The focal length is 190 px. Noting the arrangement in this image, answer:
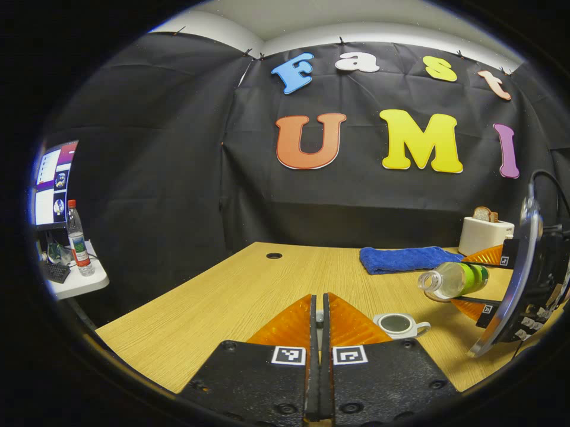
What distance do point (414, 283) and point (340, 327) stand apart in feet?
1.302

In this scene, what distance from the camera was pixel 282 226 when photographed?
785 millimetres

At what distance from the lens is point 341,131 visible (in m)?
0.679

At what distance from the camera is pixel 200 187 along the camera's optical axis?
779 mm

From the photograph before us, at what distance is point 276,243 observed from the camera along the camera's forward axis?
0.822 m

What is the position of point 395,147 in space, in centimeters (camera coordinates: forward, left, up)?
(58.8, -40.6, 29.3)

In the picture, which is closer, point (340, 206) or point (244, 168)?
point (340, 206)

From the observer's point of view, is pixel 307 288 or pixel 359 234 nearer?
pixel 307 288

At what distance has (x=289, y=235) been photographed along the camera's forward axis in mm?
781

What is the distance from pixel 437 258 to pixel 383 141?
52.1 cm

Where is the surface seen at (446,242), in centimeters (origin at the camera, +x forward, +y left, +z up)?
(53.0, -61.6, -12.8)

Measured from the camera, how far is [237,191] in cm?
86.5

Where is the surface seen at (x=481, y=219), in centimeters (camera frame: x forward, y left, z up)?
(36.7, -63.2, -1.5)

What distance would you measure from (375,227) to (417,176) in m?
0.277

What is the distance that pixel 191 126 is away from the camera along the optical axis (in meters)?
0.699

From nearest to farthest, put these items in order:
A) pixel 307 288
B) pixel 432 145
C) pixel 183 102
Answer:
1. pixel 307 288
2. pixel 432 145
3. pixel 183 102

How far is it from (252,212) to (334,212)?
1.213ft

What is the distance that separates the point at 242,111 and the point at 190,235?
0.717 meters

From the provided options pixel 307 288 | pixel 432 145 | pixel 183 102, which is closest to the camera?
pixel 307 288

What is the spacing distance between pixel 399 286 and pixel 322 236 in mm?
403

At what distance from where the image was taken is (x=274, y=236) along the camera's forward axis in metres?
0.819

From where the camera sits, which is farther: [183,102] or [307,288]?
[183,102]

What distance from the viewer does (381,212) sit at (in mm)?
619
